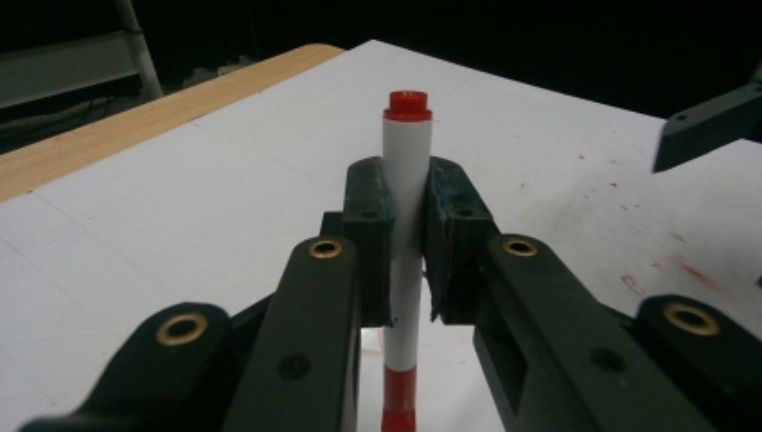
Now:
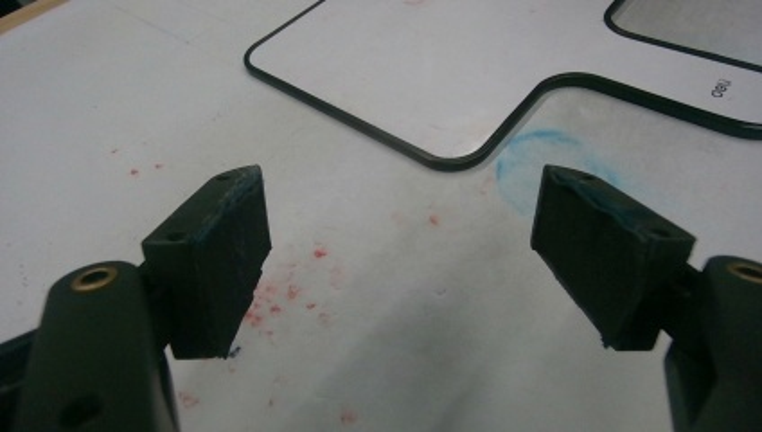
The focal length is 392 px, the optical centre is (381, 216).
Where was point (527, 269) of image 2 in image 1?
out of view
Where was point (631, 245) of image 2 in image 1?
on the gripper
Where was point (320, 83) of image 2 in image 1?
out of view
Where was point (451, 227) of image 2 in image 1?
out of view
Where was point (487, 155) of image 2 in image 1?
out of view
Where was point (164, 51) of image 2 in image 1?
out of view
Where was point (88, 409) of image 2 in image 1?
on the gripper
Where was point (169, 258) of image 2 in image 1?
on the gripper
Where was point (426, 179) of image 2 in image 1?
out of view
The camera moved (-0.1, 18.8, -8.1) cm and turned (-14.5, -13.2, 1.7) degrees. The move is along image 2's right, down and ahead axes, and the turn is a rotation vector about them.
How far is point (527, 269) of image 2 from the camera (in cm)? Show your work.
Same point in image 1: out of view, so can't triangulate
Depth ≈ 13.6 cm
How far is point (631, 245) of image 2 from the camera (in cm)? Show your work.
Same point in image 1: it moves with the camera, so can't triangulate
Depth ≈ 7.5 cm
